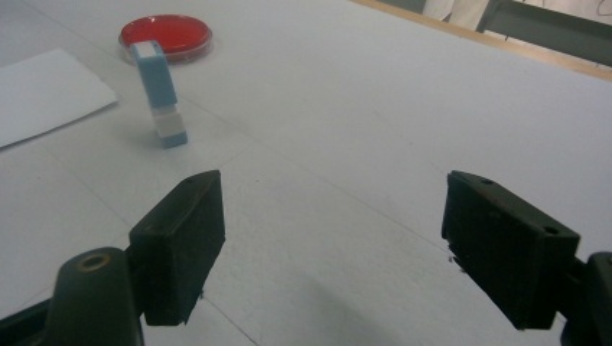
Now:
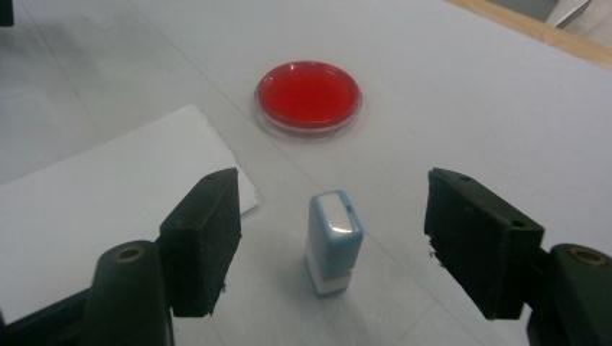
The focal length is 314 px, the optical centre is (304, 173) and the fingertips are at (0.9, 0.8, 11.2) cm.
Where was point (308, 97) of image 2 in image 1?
[166, 36]
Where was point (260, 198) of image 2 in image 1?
[120, 98]
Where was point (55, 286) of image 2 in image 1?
out of view
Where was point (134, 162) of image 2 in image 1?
out of view
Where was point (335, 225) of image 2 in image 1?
[144, 53]
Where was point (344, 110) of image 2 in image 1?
[197, 41]
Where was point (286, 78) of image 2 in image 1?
[147, 26]
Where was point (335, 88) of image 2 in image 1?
[190, 29]
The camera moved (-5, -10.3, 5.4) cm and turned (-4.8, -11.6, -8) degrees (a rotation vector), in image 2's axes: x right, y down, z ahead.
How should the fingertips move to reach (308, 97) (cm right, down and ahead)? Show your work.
Match in image 1: (166, 36)
Lens distortion: small
Without the rotation = (166, 36) rotated by (4.8, 11.6, 8) degrees = (254, -1)
Parallax in y = -1 - 97 = -98 px
Pixels from centre = -1 - 173 = -174 px
Depth = (focal length * move down - pixels from centre * move ahead) / parallax = (314 * (-10.3) - (-174) * 5.4) / (-98) = (-3234.2 - (-939.6)) / (-98) = -2294.6 / (-98) = 23.4 cm
Right of the camera = (x - centre x) * depth / focal length = (308 - 304) * 23.4 / 314 = 0.3 cm
Down from the camera = (y - centre y) * depth / focal length = (97 - 173) * 23.4 / 314 = -5.7 cm
Offset = (right, down, depth) - fingertips = (0.3, -5.7, 23.4) - (0.9, 0.8, 11.2) = (-0.6, -6.5, 12.2) cm
If I closed now, would that point be between the fingertips? no
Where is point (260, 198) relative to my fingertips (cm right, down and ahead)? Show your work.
Match in image 1: (120, 98)
Lens distortion: small
Without the rotation = (120, 98) rotated by (4.8, 11.6, 8) degrees = (206, 58)
Parallax in y = 58 - 198 = -140 px
Pixels from centre = 58 - 173 = -115 px
Depth = (focal length * move down - pixels from centre * move ahead) / parallax = (314 * (-10.3) - (-115) * 5.4) / (-140) = (-3234.2 - (-621)) / (-140) = -2613.2 / (-140) = 18.7 cm
Right of the camera = (x - centre x) * depth / focal length = (260 - 304) * 18.7 / 314 = -2.6 cm
Down from the camera = (y - centre y) * depth / focal length = (198 - 173) * 18.7 / 314 = 1.5 cm
Offset = (right, down, depth) - fingertips = (-2.6, 1.5, 18.7) - (0.9, 0.8, 11.2) = (-3.5, 0.7, 7.5) cm
If I closed now, would that point be between the fingertips? no
